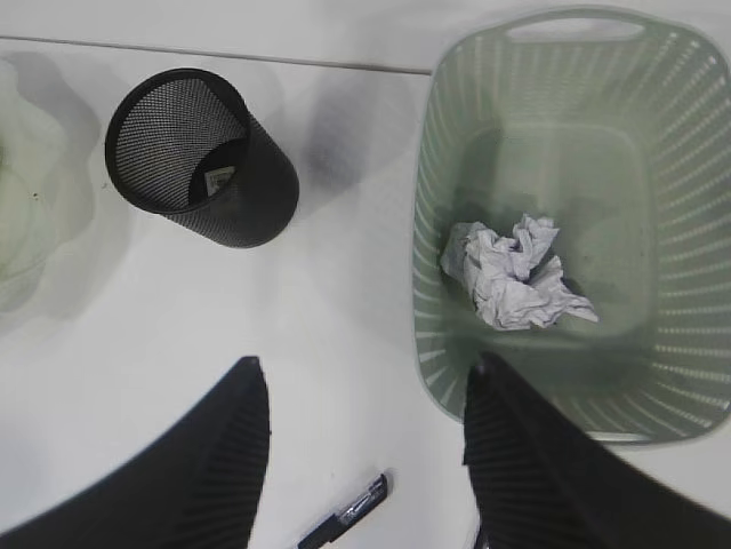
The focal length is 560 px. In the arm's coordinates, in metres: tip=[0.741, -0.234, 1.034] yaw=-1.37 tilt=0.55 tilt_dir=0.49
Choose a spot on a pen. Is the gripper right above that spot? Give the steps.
Pen: at (338, 523)
Spot straight below the gripper: (409, 336)
Offset right in the picture ~ -0.050 m
Offset up in the picture ~ -0.116 m
Picture right, in the arm's axes = (cos(yaw), sin(yaw)) = (cos(-1.37), sin(-1.37)) = (0.199, -0.980)
Picture up, in the arm's axes = (-sin(yaw), cos(yaw)) = (0.980, 0.199)
Move = offset right * picture right + offset up * picture up = -0.050 * (0.199, -0.980) + (-0.116) * (0.980, 0.199) = (-0.124, 0.026) m
New position = tip + move = (0.741, -0.234) + (-0.124, 0.026) = (0.617, -0.208) m
Length of the move = sqrt((-0.124)**2 + 0.026**2) = 0.127 m
Lined up (within 0.02 m)? 0.127 >= 0.02, so no
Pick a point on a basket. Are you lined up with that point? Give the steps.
Basket: at (597, 132)
Spot straight below the gripper: (409, 336)
Offset right in the picture ~ 0.116 m
Offset up in the picture ~ 0.126 m
Picture right, in the arm's axes = (cos(yaw), sin(yaw)) = (cos(-1.37), sin(-1.37)) = (0.199, -0.980)
Picture up, in the arm's axes = (-sin(yaw), cos(yaw)) = (0.980, 0.199)
Move = offset right * picture right + offset up * picture up = 0.116 * (0.199, -0.980) + 0.126 * (0.980, 0.199) = (0.147, -0.089) m
New position = tip + move = (0.741, -0.234) + (0.147, -0.089) = (0.888, -0.323) m
Length of the move = sqrt(0.147**2 + (-0.089)**2) = 0.172 m
Lined up (within 0.02 m)? 0.172 >= 0.02, so no
